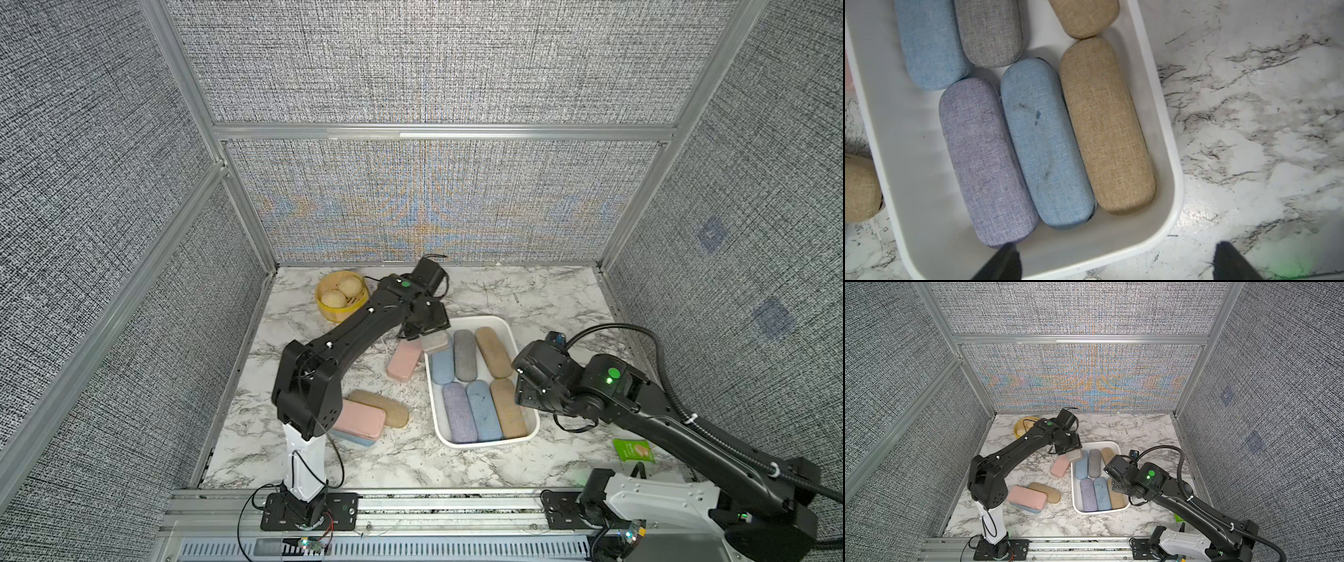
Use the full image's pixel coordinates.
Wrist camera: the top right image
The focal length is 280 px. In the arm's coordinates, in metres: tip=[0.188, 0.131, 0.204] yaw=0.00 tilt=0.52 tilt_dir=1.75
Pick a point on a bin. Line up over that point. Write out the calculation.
Bin: pixel (903, 144)
Where the gripper would land: (1138, 176)
Error right in the image: about -0.219 m
Error up in the image: about 0.025 m
Image right, in the arm's axes = (cos(yaw), sin(yaw)) = (cos(0.00), sin(0.00)) = (1.000, 0.000)
Image up, in the arm's axes = (-sin(yaw), cos(yaw)) = (0.000, 1.000)
Move = error right * image right + error up * image up = -0.219 * (1.000, 0.000) + 0.025 * (0.000, 1.000) = (-0.219, 0.025) m
Goal = tip + move = (0.188, 0.131) + (-0.219, 0.025) = (-0.031, 0.156) m
Distance to move = sqrt((-0.219)^2 + 0.025^2) = 0.220 m
Lined up before moving (within 0.02 m)? 0.220 >= 0.02, so no
